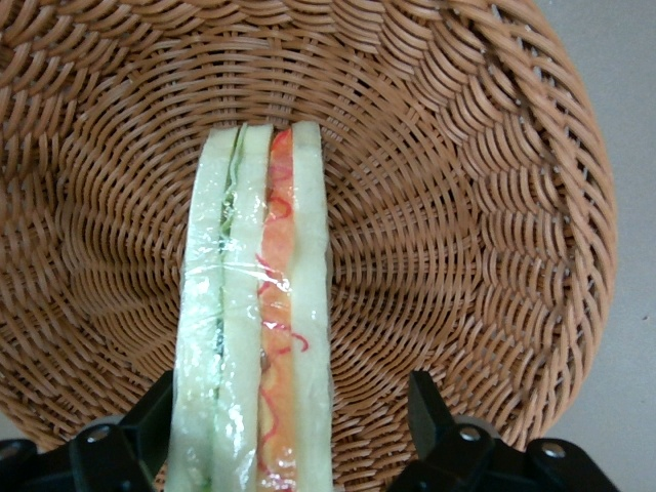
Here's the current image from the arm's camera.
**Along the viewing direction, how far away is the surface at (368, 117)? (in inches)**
6.9in

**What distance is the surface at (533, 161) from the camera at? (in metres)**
0.145m

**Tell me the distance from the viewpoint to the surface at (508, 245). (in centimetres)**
17.8cm

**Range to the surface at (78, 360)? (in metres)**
0.222m

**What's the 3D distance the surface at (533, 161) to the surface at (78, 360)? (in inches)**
9.8in

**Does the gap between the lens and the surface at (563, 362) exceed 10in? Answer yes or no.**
no

